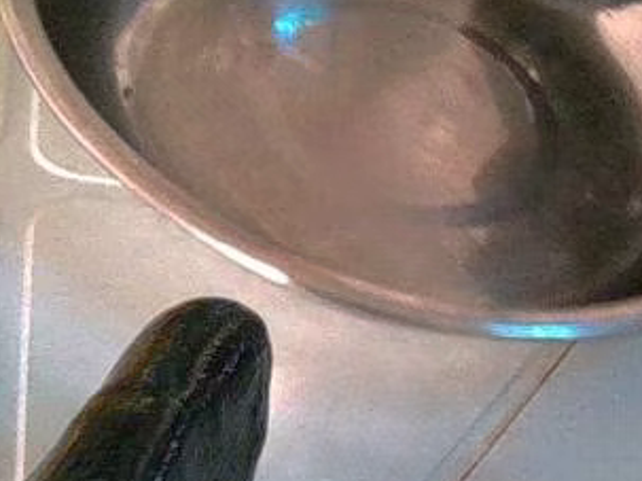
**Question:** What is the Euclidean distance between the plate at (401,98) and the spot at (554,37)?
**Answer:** 5.4 centimetres

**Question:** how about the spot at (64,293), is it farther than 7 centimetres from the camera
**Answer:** yes

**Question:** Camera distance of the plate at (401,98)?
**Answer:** 20.9 centimetres

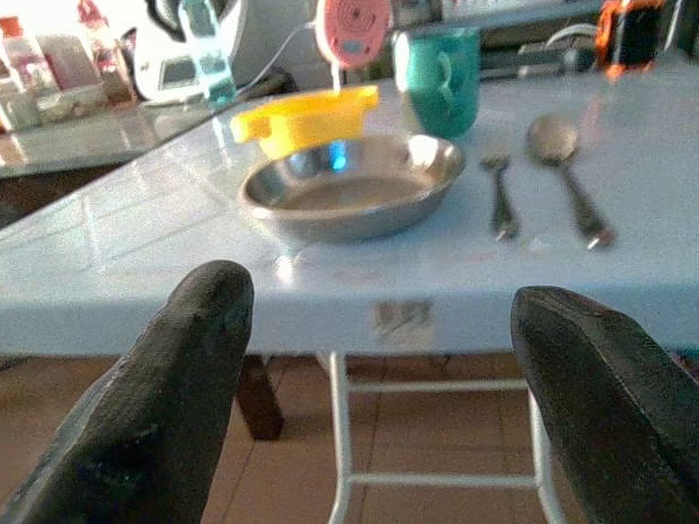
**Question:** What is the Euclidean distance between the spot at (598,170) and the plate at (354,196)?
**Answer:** 18.5 centimetres

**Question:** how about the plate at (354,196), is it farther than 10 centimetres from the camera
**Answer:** yes

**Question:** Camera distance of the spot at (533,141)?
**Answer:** 37.6 centimetres

